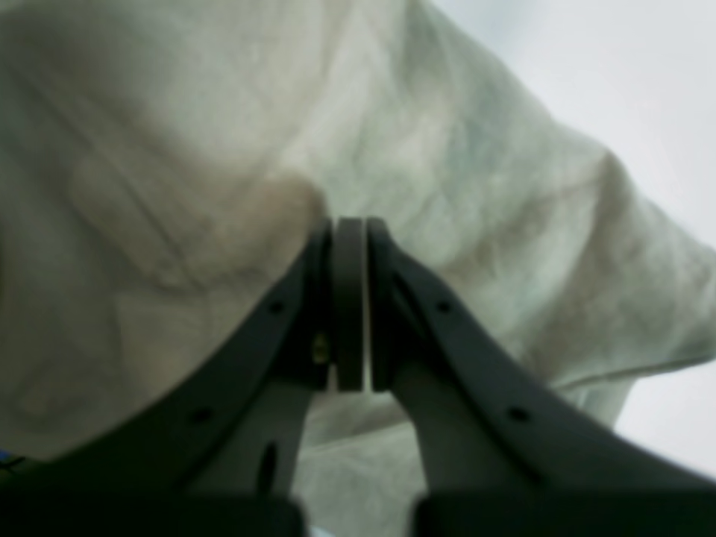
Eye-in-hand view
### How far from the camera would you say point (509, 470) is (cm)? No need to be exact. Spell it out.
Five centimetres.

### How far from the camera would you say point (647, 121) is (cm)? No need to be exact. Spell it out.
Fourteen centimetres.

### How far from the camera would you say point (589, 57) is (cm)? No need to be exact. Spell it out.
Fourteen centimetres.

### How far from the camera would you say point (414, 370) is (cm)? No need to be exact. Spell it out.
Eight centimetres.

